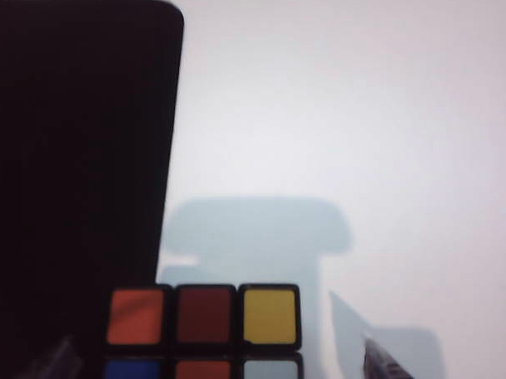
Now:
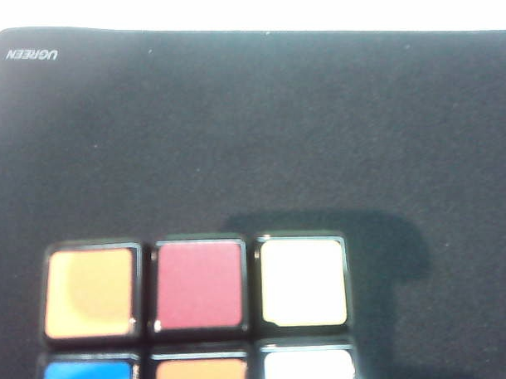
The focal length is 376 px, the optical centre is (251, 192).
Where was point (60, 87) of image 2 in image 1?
out of view
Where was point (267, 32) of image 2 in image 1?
out of view
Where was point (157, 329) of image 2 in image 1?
moved
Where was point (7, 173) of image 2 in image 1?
out of view
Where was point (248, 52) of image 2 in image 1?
out of view
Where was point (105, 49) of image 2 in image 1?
out of view
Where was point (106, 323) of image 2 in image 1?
moved
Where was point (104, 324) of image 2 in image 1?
moved
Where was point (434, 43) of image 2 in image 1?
[0, 7]
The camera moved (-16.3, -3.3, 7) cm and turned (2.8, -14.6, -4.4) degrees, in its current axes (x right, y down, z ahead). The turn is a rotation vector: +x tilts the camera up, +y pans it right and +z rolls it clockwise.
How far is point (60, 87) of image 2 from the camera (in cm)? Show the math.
Match in image 1: out of view, so can't triangulate
Depth ≈ 21.6 cm
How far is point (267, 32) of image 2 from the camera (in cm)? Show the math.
Match in image 1: out of view, so can't triangulate
Depth ≈ 20.2 cm
